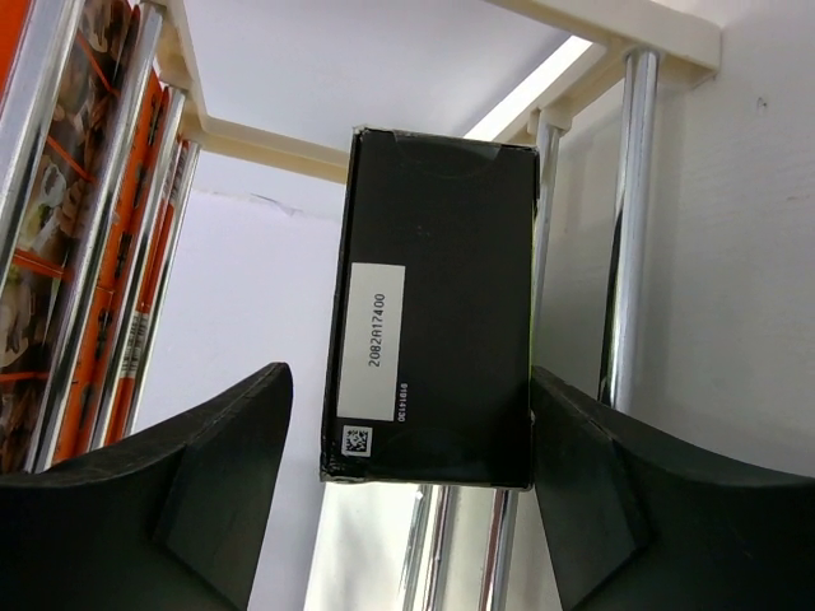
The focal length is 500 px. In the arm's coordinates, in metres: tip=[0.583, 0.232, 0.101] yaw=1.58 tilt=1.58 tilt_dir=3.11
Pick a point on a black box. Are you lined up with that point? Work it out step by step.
Black box: at (428, 382)
Spot straight below the gripper: (635, 413)
Offset right in the image ≈ 0.022 m (measured parallel to the ground, though from here the point appears left of the landing spot)
Offset up in the image ≈ -0.018 m (measured parallel to the ground, though from here the point appears above the landing spot)
Image right, in the arm's axes = (cos(yaw), sin(yaw)) = (cos(1.58), sin(1.58)) = (-0.009, 1.000)
Image up, in the arm's axes = (-sin(yaw), cos(yaw)) = (-1.000, -0.009)
Move = offset right × image right + offset up × image up = 0.022 × (-0.009, 1.000) + (-0.018) × (-1.000, -0.009) = (0.018, 0.022) m
New position = tip + move = (0.583, 0.232) + (0.018, 0.022) = (0.601, 0.254) m
Length of the move = √(0.018² + 0.022²) = 0.028 m
Lined up (within 0.02 m)? 0.028 ≥ 0.02, so no
